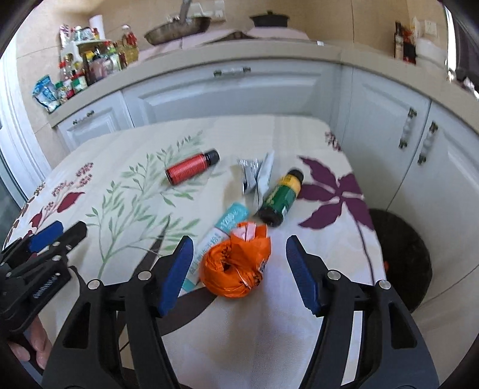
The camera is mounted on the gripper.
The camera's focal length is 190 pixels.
A curtain drawn sideways across the camera's view hides the green bottle at column 280, row 197 sooner than the red bottle at column 191, row 167. Was it drawn from the right or left?
right
If the green bottle at column 280, row 197 is nudged a bit to the right in the camera view, does the horizontal gap between it and the red bottle at column 191, row 167 shrink?
no
